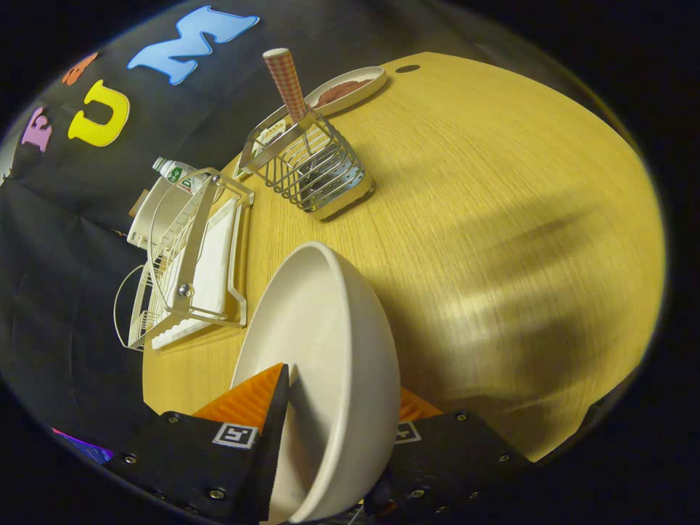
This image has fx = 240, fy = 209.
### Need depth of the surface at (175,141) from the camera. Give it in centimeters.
Approximately 51.0 cm.

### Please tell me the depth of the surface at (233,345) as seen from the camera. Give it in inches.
Roughly 9.2 in from the viewpoint.

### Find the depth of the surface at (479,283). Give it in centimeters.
I'd say 12.6 cm.

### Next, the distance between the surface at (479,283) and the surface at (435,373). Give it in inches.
2.6 in or so.

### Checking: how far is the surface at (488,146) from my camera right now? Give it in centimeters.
It's 15.2 cm away.

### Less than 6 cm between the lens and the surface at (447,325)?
No.

